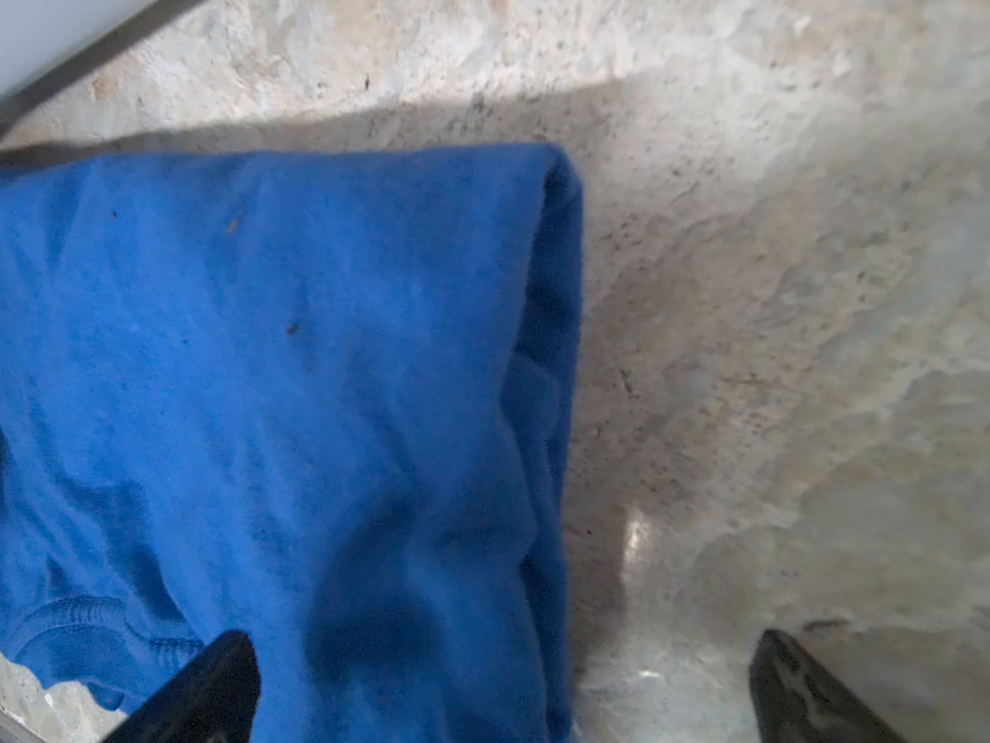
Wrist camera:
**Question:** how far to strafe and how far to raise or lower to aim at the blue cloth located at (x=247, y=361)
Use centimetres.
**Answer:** left: 4.8 centimeters / up: 3.7 centimeters

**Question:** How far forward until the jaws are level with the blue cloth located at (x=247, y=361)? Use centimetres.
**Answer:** 3.6 centimeters

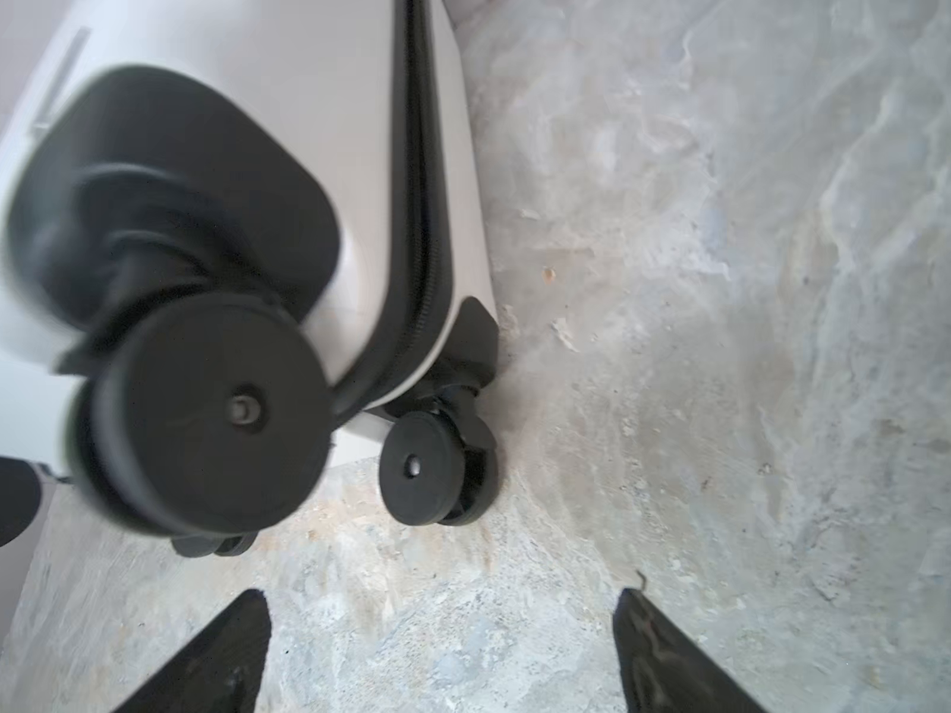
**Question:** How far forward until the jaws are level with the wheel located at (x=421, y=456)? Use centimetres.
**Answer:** 11.4 centimeters

